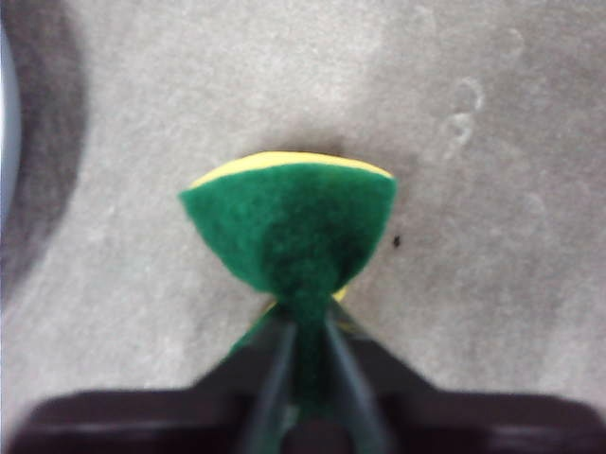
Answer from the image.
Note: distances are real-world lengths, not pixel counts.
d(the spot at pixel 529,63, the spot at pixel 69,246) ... 178 mm
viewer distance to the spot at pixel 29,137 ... 160 mm
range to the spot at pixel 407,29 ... 152 mm
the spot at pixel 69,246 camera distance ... 158 mm
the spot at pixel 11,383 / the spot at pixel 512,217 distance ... 192 mm
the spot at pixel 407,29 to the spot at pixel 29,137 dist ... 144 mm
